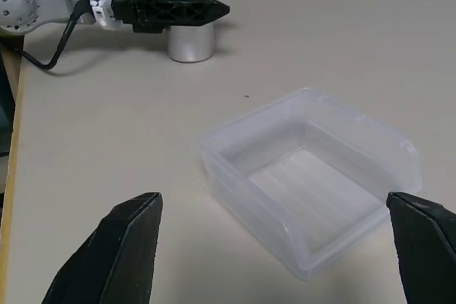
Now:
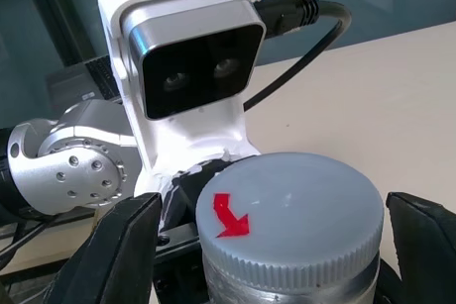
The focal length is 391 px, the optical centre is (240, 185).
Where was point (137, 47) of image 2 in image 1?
out of view
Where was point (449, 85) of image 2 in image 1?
out of view
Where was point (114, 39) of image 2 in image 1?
out of view
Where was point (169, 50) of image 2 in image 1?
out of view
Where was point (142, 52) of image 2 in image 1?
out of view
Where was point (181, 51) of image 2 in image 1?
out of view
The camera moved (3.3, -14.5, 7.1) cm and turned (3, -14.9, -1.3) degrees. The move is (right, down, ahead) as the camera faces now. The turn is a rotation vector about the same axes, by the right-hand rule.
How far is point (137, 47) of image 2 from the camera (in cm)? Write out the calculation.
Match in image 1: out of view, so can't triangulate
Depth ≈ 12.8 cm
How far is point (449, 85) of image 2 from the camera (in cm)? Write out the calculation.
Match in image 1: out of view, so can't triangulate
Depth ≈ 51.4 cm
